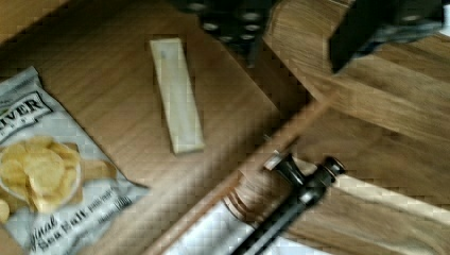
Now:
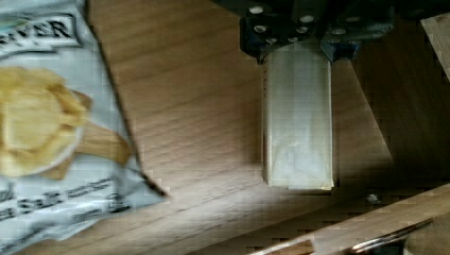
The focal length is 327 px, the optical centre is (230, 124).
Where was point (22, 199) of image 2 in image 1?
[62, 222]
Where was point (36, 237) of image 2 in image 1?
[78, 245]
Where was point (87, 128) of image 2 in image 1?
[81, 163]
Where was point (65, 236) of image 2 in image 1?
[95, 238]
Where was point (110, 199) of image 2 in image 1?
[116, 201]
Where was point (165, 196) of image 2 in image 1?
[148, 187]
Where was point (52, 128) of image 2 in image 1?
[61, 171]
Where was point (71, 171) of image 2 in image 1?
[84, 194]
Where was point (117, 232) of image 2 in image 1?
[125, 222]
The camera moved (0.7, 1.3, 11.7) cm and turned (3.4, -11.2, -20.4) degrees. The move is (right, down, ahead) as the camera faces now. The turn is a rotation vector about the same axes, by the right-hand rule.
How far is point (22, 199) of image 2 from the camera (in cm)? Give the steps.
In image 1: (62, 222)
Lens distortion: small
Without the rotation = (62, 222) rotated by (-3.4, 11.2, 20.4) degrees = (109, 184)
Disparity in x = 109 − 22 = 87 px
Pixels from centre = 109 − 230 = -121 px
Depth = (focal length × move right − pixels from centre × move ahead) ÷ disparity = (327 × 0.7 − (-121) × 11.7) ÷ 87 = (228.9 − (-1415.7)) ÷ 87 = 1644.6 ÷ 87 = 18.9 cm
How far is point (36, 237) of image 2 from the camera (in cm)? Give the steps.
In image 1: (78, 245)
Lens distortion: small
Without the rotation = (78, 245) rotated by (-3.4, 11.2, 20.4) degrees = (114, 210)
Disparity in x = 114 − 36 = 78 px
Pixels from centre = 114 − 230 = -116 px
Depth = (focal length × move right − pixels from centre × move ahead) ÷ disparity = (327 × 0.7 − (-116) × 11.7) ÷ 78 = (228.9 − (-1357.2)) ÷ 78 = 1586.1 ÷ 78 = 20.3 cm
